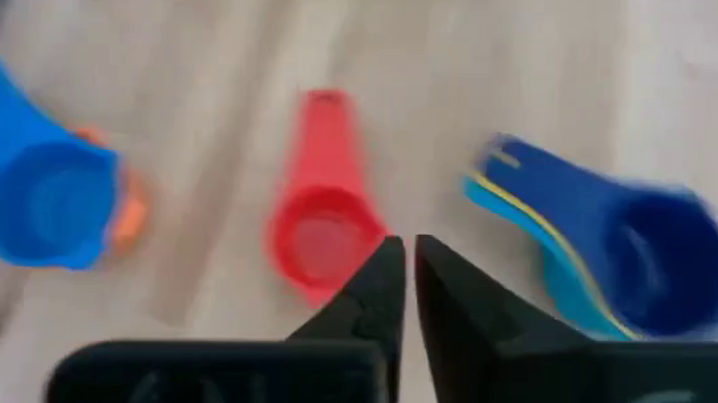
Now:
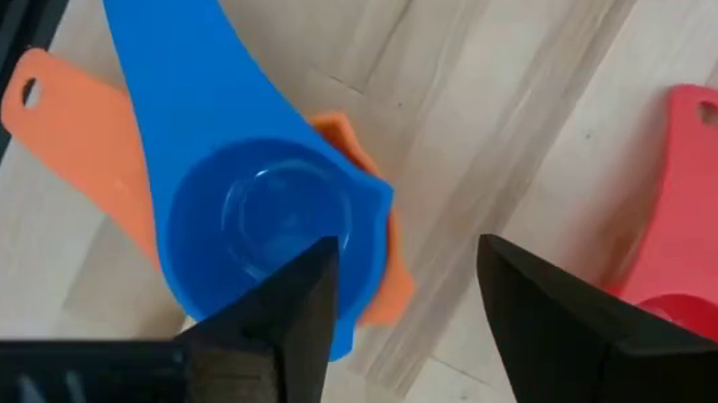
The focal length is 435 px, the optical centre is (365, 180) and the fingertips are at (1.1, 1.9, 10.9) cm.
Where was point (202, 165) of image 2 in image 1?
[5, 163]
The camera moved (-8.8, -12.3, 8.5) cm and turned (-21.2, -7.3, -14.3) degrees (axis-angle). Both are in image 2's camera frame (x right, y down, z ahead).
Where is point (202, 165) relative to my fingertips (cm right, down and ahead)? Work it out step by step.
In image 1: (5, 163)
Lens distortion: small
Corrected for the turn = (5, 163) rotated by (21.2, 7.3, 14.3) degrees = (89, -86)
Shift in y = -86 - 165 = -251 px
Pixels from centre = -86 - 180 = -266 px
Depth = (focal length · move down - pixels from centre · move ahead) / shift = (435 · (-12.3) - (-266) · 8.5) / (-251) = (-5350.5 - (-2261)) / (-251) = -3089.5 / (-251) = 12.3 cm
Right of the camera = (x - centre x) · depth / focal length = (202 - 365) · 12.3 / 435 = -4.6 cm
Down from the camera = (y - centre y) · depth / focal length = (165 - 180) · 12.3 / 435 = -0.4 cm
From the fingertips = (right, down, depth) - fingertips = (-4.6, -0.4, 12.3) - (1.1, 1.9, 10.9) = (-5.7, -2.3, 1.4) cm
Would closing now pinch that exact spot? no
